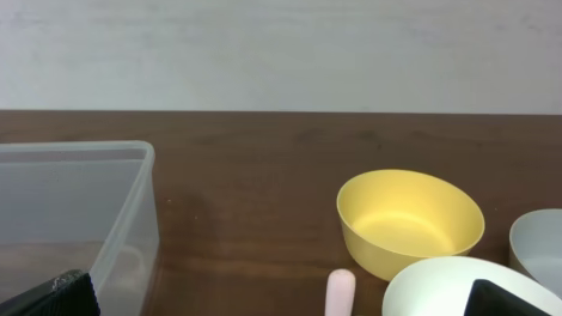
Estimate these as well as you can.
Can you tell if point x=389, y=101 is closer to the camera than point x=71, y=286?
=> no
For this image, is point x=196, y=239 less than 30 inches away from the camera?
=> yes
Give me the range from the camera to point x=191, y=304.
=> around 11.6 inches
Point x=116, y=162 is how far from the camera?
=> around 12.7 inches
